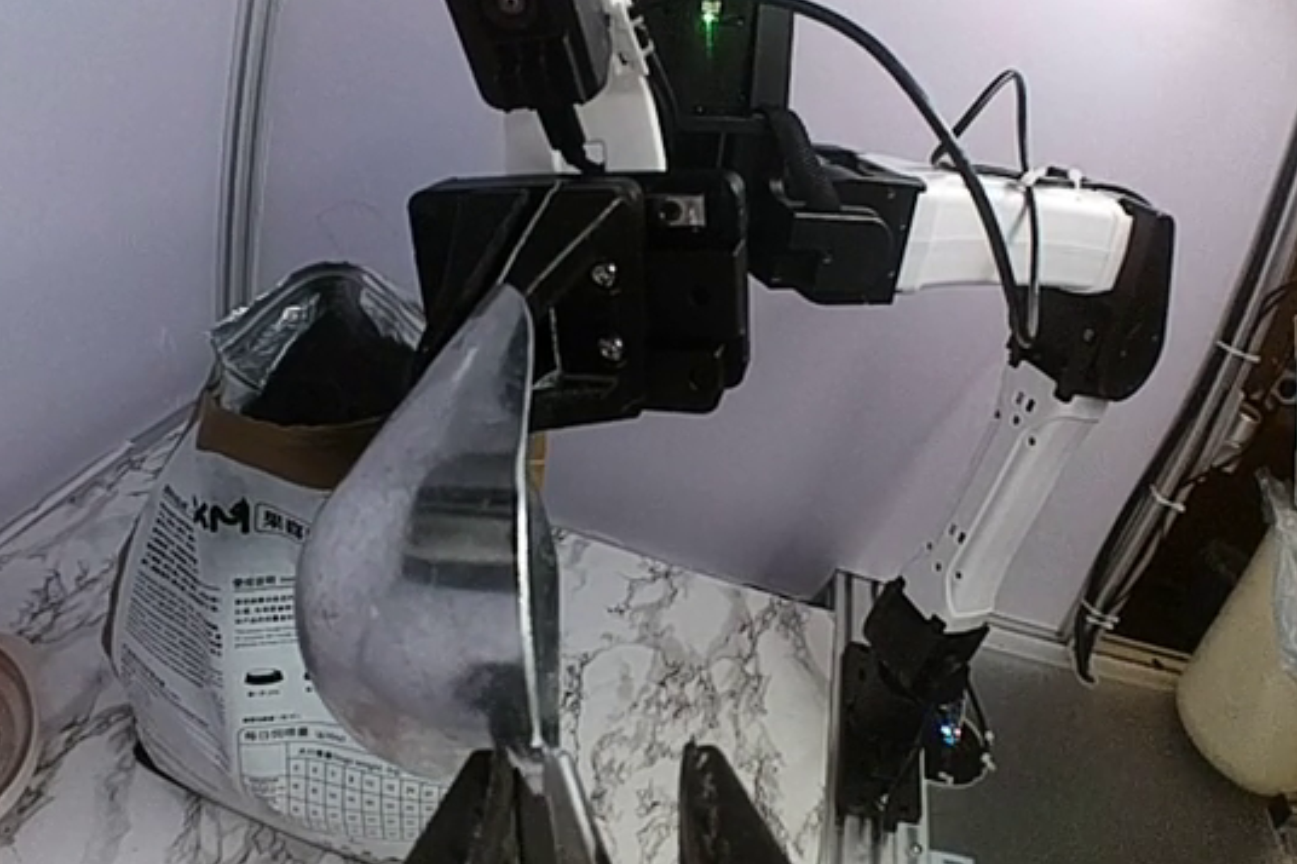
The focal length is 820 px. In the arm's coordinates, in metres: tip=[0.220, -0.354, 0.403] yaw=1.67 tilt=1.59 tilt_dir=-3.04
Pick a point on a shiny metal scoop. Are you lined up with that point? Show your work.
Shiny metal scoop: at (424, 594)
Where the gripper would land, going straight down: below the image
Gap right in the image: about -0.024 m
Gap up in the image: about 0.017 m
Image right, in the arm's axes = (cos(yaw), sin(yaw)) = (cos(1.67), sin(1.67)) = (-0.099, 0.995)
Image up, in the arm's axes = (-sin(yaw), cos(yaw)) = (-0.995, -0.099)
Move = gap right * image right + gap up * image up = -0.024 * (-0.099, 0.995) + 0.017 * (-0.995, -0.099) = (-0.015, -0.026) m
Goal = tip + move = (0.220, -0.354) + (-0.015, -0.026) = (0.205, -0.380) m
Distance to move = sqrt((-0.015)^2 + (-0.026)^2) = 0.030 m
Lined up (within 0.02 m)? 0.030 >= 0.02, so no
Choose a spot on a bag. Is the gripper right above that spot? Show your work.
Bag: at (238, 727)
Where the gripper would land, going straight down: below the image
Gap right in the image: about -0.124 m
Gap up in the image: about 0.178 m
Image right, in the arm's axes = (cos(yaw), sin(yaw)) = (cos(1.67), sin(1.67)) = (-0.099, 0.995)
Image up, in the arm's axes = (-sin(yaw), cos(yaw)) = (-0.995, -0.099)
Move = gap right * image right + gap up * image up = -0.124 * (-0.099, 0.995) + 0.178 * (-0.995, -0.099) = (-0.165, -0.141) m
Goal = tip + move = (0.220, -0.354) + (-0.165, -0.141) = (0.055, -0.495) m
Distance to move = sqrt((-0.165)^2 + (-0.141)^2) = 0.217 m
Lined up (within 0.02 m)? 0.217 >= 0.02, so no
